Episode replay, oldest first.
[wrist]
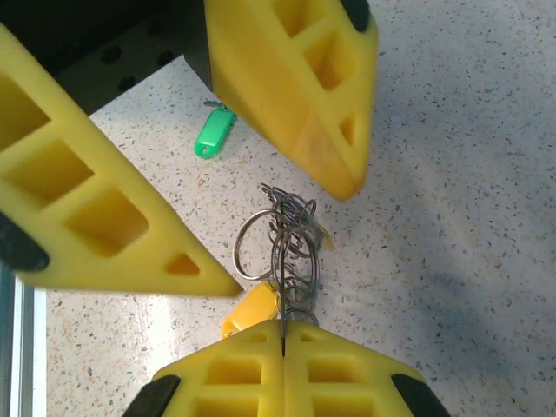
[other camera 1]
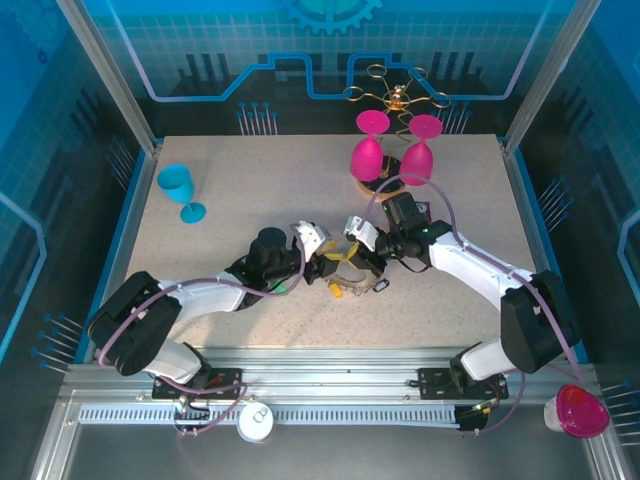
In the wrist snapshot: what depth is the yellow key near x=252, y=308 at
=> I'd say 21.5 centimetres.
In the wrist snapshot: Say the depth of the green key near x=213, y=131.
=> Somewhere near 26.6 centimetres.
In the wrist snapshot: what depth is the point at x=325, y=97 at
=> 7.3 centimetres.
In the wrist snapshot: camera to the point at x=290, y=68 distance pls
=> Its depth is about 7.0 centimetres.
